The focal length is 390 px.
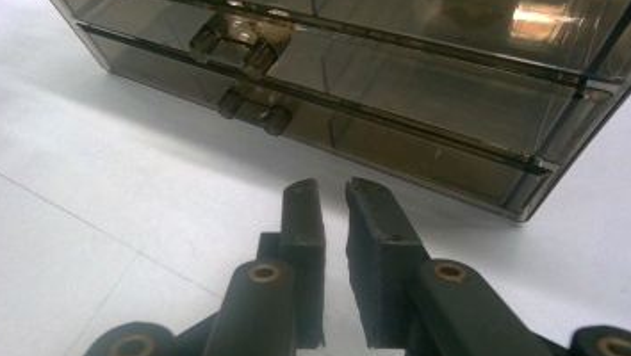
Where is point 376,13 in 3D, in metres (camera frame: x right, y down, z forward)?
(0.017, -0.045, 0.108)

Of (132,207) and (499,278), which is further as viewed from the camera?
(132,207)

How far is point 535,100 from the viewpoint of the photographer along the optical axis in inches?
4.15

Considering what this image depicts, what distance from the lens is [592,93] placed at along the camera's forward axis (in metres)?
0.10

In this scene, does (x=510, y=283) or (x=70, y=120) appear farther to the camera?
(x=70, y=120)

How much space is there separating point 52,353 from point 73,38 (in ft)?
0.67

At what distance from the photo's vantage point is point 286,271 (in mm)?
71

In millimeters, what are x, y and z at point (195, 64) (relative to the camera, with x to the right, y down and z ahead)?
(-54, -51, 174)

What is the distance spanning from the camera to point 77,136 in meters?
0.21

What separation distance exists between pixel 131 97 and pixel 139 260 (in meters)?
0.10

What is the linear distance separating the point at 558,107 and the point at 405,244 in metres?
0.06

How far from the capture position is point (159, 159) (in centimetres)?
19.0

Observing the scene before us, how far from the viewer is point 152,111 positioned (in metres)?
0.21

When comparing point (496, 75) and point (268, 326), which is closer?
point (268, 326)

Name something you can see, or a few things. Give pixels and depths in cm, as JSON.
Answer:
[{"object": "latch", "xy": [243, 45], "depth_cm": 14.5}]

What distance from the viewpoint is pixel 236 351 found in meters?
0.05

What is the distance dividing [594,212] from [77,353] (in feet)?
0.68

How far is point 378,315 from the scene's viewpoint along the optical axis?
75 millimetres
